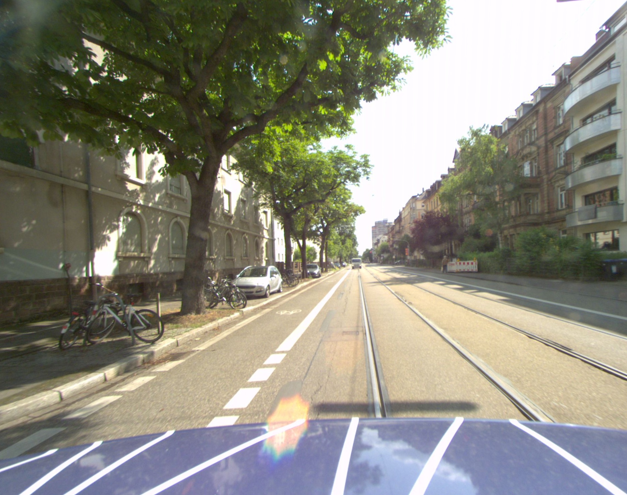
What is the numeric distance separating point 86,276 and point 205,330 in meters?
5.69

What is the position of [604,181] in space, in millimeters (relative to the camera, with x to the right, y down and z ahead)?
(19949, -4526, 18696)

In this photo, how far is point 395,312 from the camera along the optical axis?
29.6 feet

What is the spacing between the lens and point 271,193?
22602mm

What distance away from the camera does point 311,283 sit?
2441cm

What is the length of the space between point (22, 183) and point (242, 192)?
16277 mm

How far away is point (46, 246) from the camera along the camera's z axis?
10.00 metres

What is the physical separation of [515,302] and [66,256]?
1458 cm

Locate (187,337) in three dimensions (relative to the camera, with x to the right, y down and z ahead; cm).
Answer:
(-276, 205, 734)

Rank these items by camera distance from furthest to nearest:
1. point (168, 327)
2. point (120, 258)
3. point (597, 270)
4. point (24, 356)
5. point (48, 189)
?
point (597, 270), point (120, 258), point (48, 189), point (168, 327), point (24, 356)

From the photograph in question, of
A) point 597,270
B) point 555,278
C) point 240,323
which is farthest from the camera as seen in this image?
point 555,278

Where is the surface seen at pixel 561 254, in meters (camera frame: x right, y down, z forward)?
(17.70, 0.45, 19.60)

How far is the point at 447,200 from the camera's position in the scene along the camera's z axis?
2747 cm

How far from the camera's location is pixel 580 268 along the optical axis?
14.1 m

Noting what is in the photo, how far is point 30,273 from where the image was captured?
9497mm

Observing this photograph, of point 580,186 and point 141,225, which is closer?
point 141,225

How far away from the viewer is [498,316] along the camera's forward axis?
7.62 m

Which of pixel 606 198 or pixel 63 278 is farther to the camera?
pixel 606 198

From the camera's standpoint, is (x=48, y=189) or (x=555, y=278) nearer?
(x=48, y=189)

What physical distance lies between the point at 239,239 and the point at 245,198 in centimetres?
373

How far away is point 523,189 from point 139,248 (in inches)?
1150

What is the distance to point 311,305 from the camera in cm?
1199

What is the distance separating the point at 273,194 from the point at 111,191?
31.0 ft
